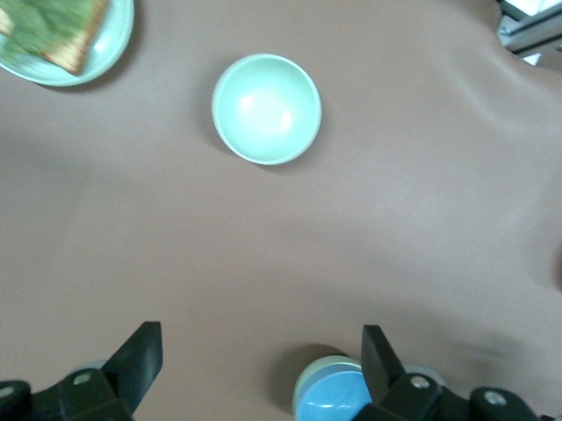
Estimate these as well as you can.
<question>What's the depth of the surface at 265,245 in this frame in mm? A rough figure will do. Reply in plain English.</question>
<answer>From the viewpoint of this photo, the surface at 265,245 is 519 mm away.</answer>
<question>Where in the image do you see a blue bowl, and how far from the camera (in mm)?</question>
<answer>335,397, 558 mm</answer>
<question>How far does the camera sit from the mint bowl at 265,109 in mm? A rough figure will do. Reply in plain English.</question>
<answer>The estimated depth of the mint bowl at 265,109 from the camera is 475 mm.</answer>
